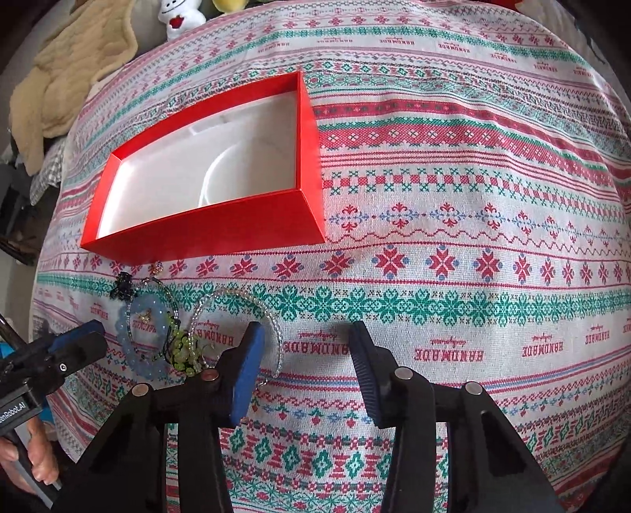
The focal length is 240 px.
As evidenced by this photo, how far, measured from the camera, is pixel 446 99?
13.5 cm

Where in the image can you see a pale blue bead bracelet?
[133, 355]

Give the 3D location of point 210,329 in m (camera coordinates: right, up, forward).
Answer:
(-0.061, -0.039, 0.138)

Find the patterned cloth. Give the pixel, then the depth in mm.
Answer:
[473, 236], 113 mm

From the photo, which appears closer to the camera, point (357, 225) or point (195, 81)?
point (357, 225)

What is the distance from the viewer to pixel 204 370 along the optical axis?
0.259ft

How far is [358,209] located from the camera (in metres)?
0.140

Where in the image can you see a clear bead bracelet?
(246,296)

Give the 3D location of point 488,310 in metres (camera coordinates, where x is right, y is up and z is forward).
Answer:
(0.097, -0.024, 0.103)

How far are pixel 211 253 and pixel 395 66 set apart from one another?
240mm

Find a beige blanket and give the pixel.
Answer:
[66, 79]

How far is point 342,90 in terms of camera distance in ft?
0.517

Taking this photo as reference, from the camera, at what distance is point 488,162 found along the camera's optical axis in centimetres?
12.0

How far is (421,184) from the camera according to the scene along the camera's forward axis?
132 mm

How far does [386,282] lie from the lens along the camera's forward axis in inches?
4.58

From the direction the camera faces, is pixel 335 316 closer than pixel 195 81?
Yes

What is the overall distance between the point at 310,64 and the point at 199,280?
21.9cm

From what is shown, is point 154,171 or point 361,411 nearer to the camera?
point 361,411

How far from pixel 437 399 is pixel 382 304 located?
0.188ft

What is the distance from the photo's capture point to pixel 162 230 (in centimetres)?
11.2

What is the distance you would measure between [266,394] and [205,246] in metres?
0.095
